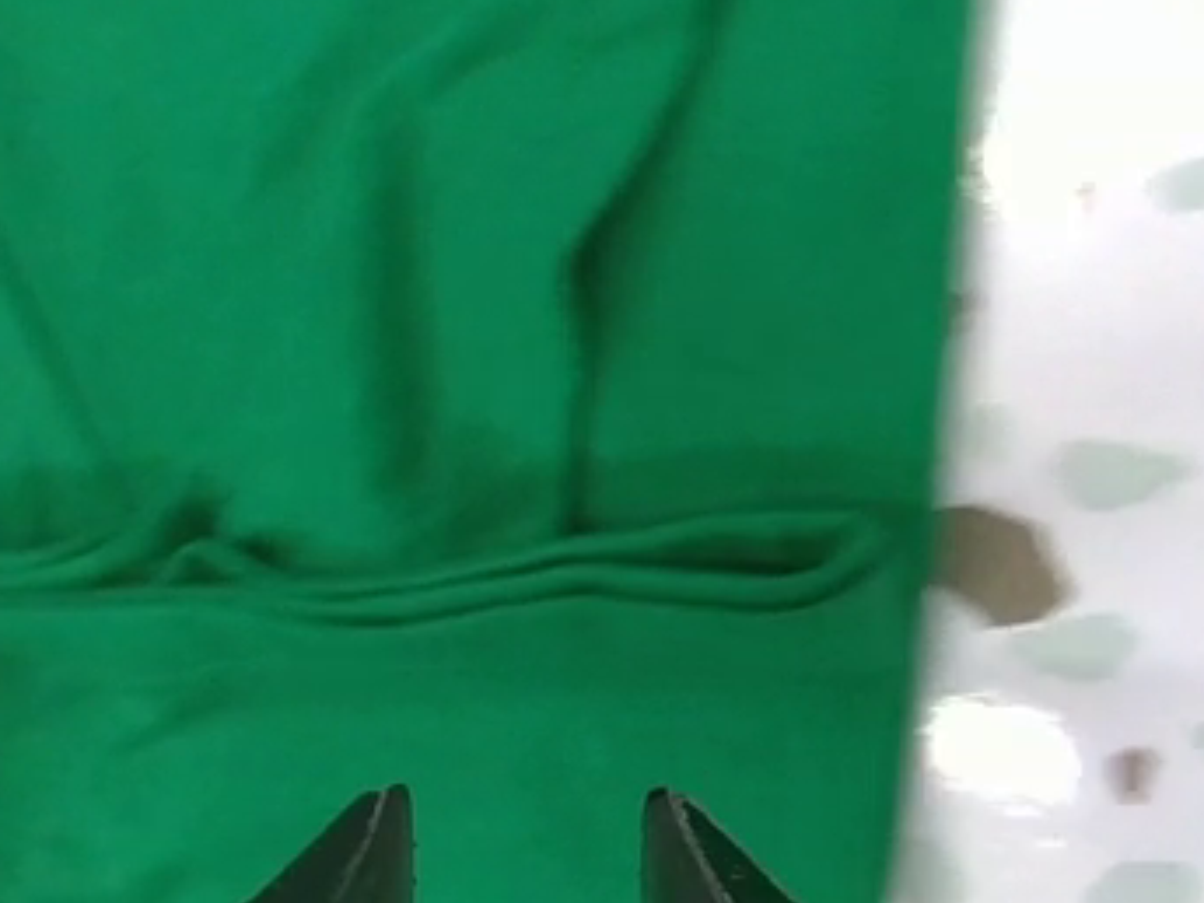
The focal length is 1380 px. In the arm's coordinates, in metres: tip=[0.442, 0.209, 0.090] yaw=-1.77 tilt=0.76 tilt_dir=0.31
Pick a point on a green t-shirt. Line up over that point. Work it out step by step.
Green t-shirt: at (355, 236)
Where the gripper would land: (713, 683)
Offset right in the picture ≈ -0.056 m
Offset up in the picture ≈ 0.065 m
Picture right, in the arm's axes = (cos(yaw), sin(yaw)) = (cos(-1.77), sin(-1.77)) = (-0.198, -0.980)
Picture up, in the arm's axes = (-sin(yaw), cos(yaw)) = (0.980, -0.198)
Move = offset right * picture right + offset up * picture up = -0.056 * (-0.198, -0.980) + 0.065 * (0.980, -0.198) = (0.075, 0.042) m
Goal = tip + move = (0.442, 0.209) + (0.075, 0.042) = (0.517, 0.251) m
Distance to move = sqrt(0.075^2 + 0.042^2) = 0.086 m
Already lined up (within 0.02 m)? 0.086 >= 0.02, so no
